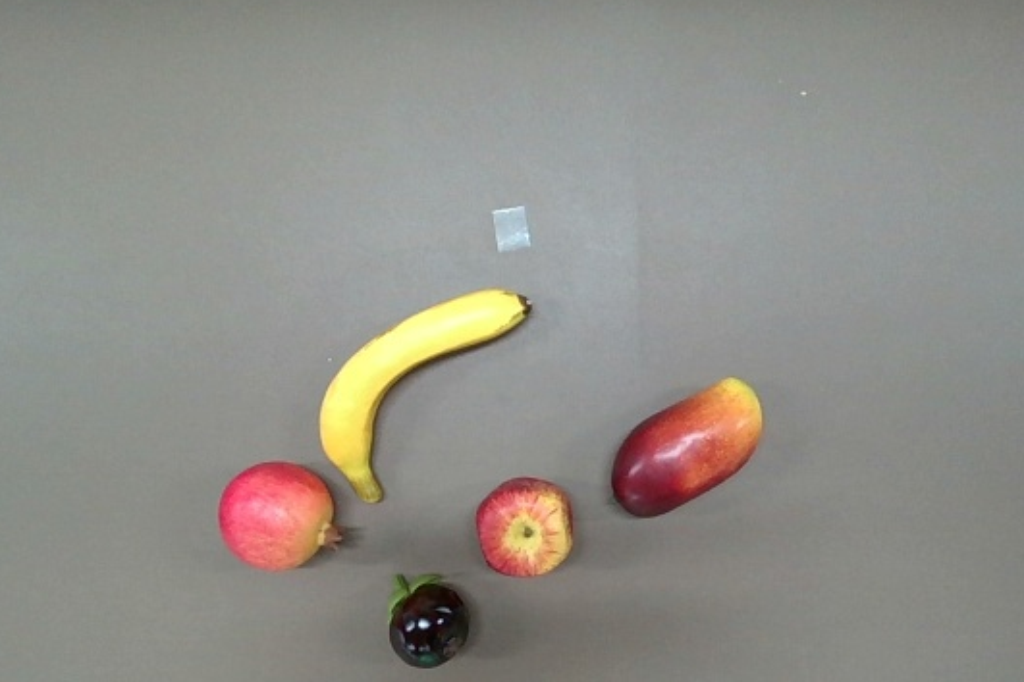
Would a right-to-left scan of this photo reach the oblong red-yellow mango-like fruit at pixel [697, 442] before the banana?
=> yes
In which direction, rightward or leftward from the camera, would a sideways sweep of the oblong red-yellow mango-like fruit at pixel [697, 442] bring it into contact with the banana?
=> leftward
